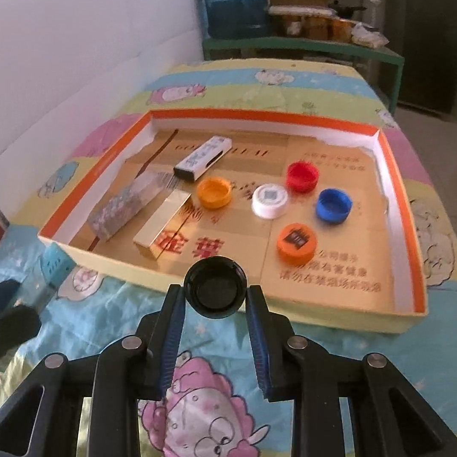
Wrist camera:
(1) Tell me if the orange disc at pixel column 296, row 242 would slide into a 4.8 cm opening without touching the sides.
Solution: yes
(2) How far is the orange disc at pixel column 296, row 242 located from the red cap at pixel column 301, row 176?
Solution: roughly 8.2 cm
(3) Ranking the blue cap at pixel column 333, row 204 and the orange disc at pixel column 296, row 242 by distance from the camera, which comes out farther?
Solution: the blue cap
